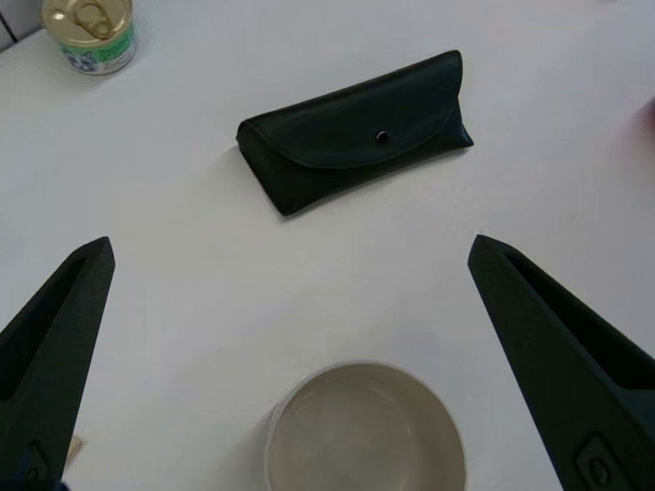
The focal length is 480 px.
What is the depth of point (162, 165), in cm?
35.2
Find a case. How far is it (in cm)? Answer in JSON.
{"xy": [354, 133], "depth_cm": 32.8}
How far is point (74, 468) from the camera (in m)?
0.296
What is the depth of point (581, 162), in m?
0.377
